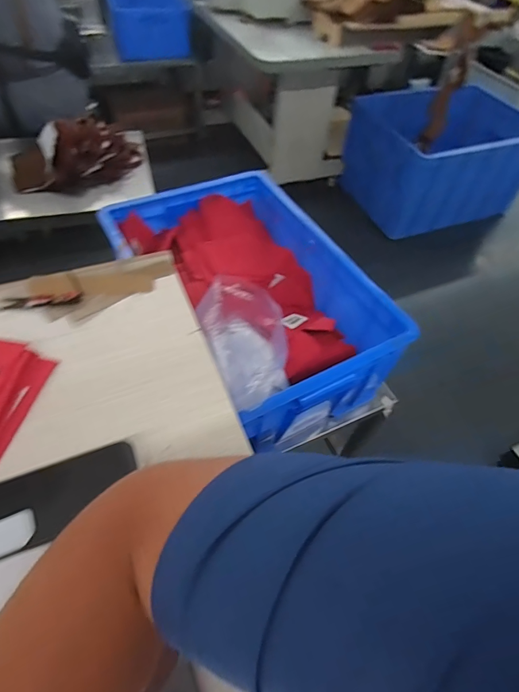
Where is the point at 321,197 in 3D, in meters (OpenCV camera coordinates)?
(0.332, -0.802, 2.123)

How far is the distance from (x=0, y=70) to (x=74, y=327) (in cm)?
141.5

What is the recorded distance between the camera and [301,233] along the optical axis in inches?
31.08

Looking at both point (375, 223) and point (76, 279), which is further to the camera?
point (375, 223)

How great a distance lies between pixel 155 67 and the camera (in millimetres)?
2086

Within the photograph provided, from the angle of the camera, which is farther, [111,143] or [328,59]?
[328,59]

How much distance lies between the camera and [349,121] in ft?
6.58

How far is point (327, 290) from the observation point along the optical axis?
791 millimetres

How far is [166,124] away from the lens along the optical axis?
88.47 inches

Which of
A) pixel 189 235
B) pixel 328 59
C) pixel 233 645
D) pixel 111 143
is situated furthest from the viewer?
pixel 328 59

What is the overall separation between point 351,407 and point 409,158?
1468 mm

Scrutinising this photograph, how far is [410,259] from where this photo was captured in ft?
7.31

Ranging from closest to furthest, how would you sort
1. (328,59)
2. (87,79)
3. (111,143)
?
(111,143)
(87,79)
(328,59)

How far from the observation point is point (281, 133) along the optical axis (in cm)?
189.0

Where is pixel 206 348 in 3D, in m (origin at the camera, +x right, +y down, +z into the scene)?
(-0.069, 0.003, 0.509)

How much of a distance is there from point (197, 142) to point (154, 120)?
262mm

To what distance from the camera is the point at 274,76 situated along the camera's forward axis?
178.3 cm

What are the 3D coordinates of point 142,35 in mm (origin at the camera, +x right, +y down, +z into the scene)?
(-608, -1609, 2042)

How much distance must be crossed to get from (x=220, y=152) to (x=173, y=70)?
470mm

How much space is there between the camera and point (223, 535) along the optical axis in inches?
7.73

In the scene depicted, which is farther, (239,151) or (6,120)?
(239,151)

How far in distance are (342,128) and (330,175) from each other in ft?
0.74

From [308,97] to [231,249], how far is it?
4.691 feet
